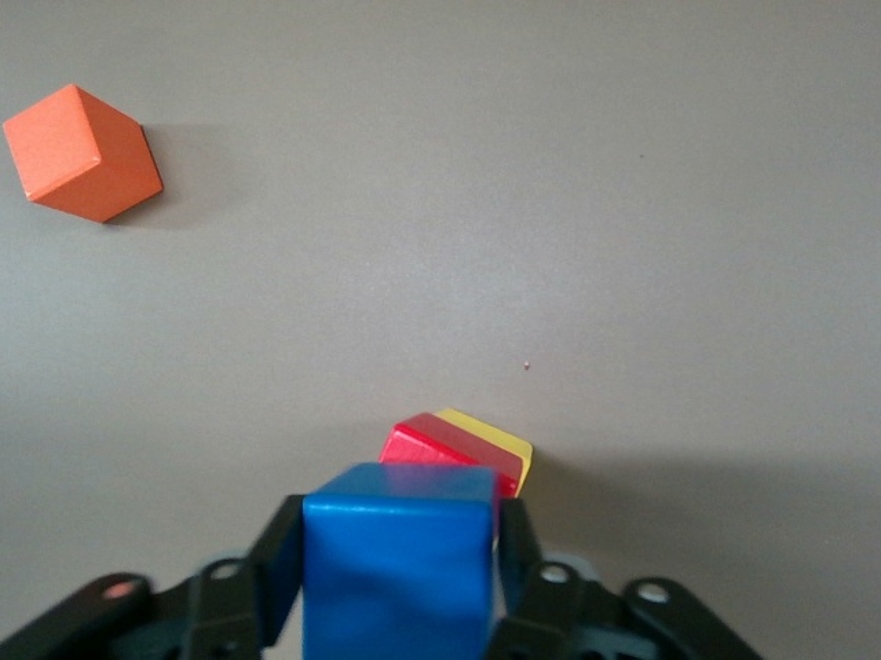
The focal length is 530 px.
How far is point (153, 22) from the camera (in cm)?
33.3
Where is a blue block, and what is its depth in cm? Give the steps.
Pixel: (395, 535)
Edge pixels: (304, 561), (490, 561)
Size in pixels = 490 - 304 = 186 px
Real size ≈ 4.7 cm
Depth = focal length · real size / size in pixels = 530 · 4.7 / 186 = 13.4 cm
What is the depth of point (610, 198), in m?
0.276
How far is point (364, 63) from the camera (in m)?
0.306
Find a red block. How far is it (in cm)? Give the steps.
Pixel: (423, 439)
Edge pixels: (390, 433), (520, 470)
Size in pixels = √((520 - 390)² + (470 - 433)²) = 135 px
Real size ≈ 5.3 cm
Depth = focal length · real size / size in pixels = 530 · 5.3 / 135 = 20.8 cm
